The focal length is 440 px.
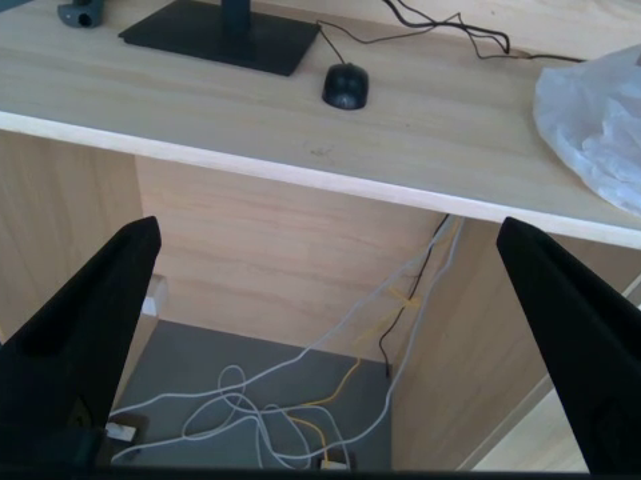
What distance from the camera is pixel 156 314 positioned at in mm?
1138

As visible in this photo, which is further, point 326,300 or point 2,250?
point 326,300

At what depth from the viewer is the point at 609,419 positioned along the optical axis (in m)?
0.089

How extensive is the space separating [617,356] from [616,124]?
0.407 metres

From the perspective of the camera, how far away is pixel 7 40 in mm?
483

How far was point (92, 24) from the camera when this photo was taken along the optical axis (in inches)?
21.28

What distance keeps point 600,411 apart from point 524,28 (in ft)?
2.609

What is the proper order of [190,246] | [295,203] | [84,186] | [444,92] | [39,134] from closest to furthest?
[39,134], [444,92], [84,186], [295,203], [190,246]

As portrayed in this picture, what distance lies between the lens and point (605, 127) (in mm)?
417

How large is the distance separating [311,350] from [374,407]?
234mm

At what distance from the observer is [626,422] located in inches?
3.32

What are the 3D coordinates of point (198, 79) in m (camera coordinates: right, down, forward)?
(-0.131, -0.175, 0.479)

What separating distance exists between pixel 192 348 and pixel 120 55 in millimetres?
931

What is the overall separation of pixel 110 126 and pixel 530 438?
2.196ft

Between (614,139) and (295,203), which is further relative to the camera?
(295,203)

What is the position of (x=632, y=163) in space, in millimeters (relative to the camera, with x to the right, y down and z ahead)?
(282, -69, 406)

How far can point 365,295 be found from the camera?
1.124 meters

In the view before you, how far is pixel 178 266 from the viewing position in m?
1.115

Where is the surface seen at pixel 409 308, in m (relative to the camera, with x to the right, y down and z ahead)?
(0.227, 0.174, 1.106)

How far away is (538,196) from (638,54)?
221 millimetres

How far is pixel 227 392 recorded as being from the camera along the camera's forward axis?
1174 mm

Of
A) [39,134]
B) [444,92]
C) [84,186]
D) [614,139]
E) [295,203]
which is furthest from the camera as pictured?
[295,203]

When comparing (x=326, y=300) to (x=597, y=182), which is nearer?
(x=597, y=182)
